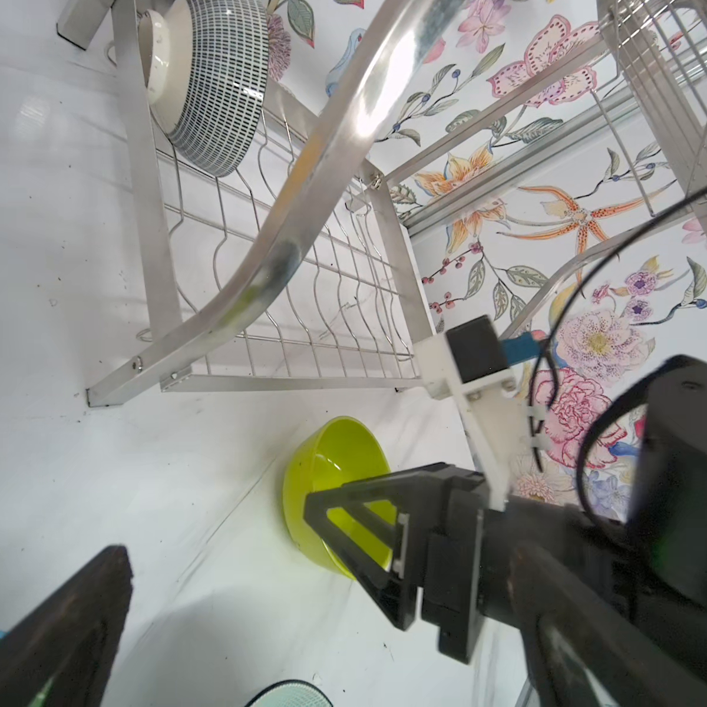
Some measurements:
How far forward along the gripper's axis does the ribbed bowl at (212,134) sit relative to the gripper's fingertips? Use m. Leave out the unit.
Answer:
0.227
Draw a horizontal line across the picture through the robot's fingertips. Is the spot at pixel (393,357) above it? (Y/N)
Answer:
Y
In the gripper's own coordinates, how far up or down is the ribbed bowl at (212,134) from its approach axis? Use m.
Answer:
0.086 up
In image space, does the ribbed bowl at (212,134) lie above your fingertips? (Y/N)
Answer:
Y
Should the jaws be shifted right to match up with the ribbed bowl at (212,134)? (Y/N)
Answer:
N
